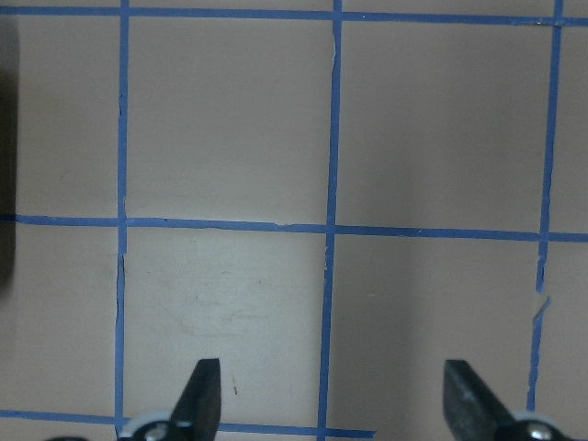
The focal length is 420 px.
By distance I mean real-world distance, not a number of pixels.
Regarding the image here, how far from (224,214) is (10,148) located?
0.252 metres

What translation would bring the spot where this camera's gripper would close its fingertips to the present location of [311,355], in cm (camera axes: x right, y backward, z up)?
(0.4, -32.5, -9.6)

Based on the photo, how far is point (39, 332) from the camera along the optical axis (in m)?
0.488

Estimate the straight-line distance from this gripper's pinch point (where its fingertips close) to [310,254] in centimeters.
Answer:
31.9

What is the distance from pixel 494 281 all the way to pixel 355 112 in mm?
246

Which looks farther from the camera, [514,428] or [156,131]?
[156,131]

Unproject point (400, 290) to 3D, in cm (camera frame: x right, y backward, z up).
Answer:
(11.5, -47.9, -8.0)

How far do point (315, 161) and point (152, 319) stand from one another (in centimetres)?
25.8

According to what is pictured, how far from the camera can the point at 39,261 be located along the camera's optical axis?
19.04 inches

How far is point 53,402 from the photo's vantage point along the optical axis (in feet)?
1.617

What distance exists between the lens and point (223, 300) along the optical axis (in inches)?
19.03

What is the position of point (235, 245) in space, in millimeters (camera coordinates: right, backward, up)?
(-70, -479, -29)

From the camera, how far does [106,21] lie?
46.7cm

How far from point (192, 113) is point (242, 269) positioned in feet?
0.600

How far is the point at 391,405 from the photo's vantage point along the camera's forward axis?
487 mm

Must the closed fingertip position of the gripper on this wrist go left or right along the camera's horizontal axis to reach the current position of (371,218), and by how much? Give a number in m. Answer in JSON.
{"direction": "right", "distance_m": 0.070}

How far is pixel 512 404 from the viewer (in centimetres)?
48.5

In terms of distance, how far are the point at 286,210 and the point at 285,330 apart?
136 millimetres

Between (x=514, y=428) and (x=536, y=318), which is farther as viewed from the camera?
(x=536, y=318)

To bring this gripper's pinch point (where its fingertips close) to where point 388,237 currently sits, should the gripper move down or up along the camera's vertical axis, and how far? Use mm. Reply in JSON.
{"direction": "up", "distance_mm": 39}

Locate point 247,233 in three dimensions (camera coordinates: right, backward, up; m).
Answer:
(-0.057, -0.479, -0.016)

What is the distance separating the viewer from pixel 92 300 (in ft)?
1.593

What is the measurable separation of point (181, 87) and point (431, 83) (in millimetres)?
275

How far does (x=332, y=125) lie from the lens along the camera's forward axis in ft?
1.542
